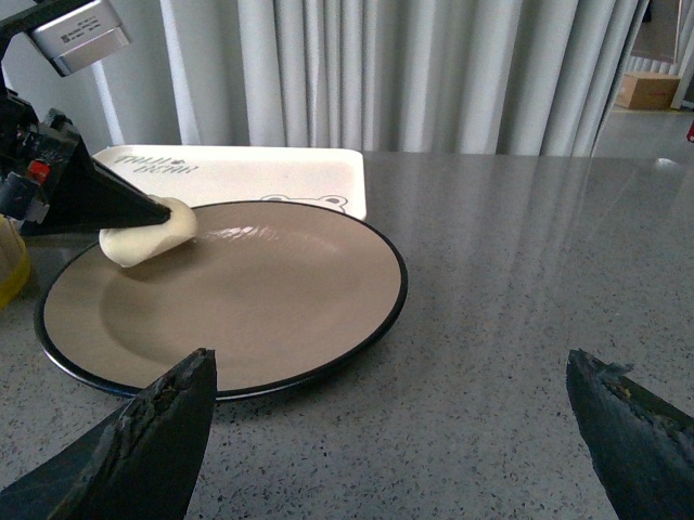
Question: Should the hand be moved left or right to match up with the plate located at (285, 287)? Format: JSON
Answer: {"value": "left"}

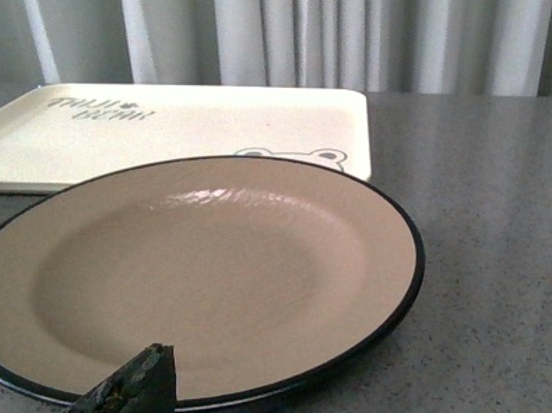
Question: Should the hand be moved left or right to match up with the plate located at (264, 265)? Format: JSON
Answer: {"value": "left"}

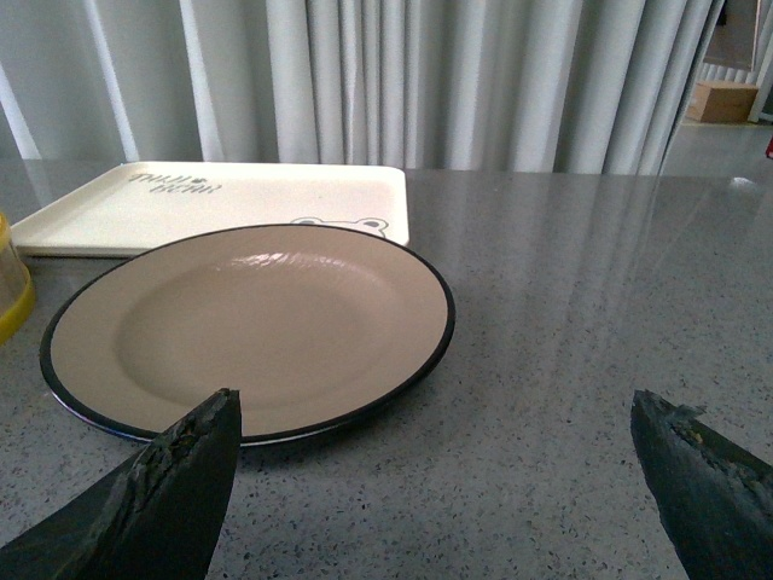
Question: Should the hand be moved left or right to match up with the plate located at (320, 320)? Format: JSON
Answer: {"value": "left"}

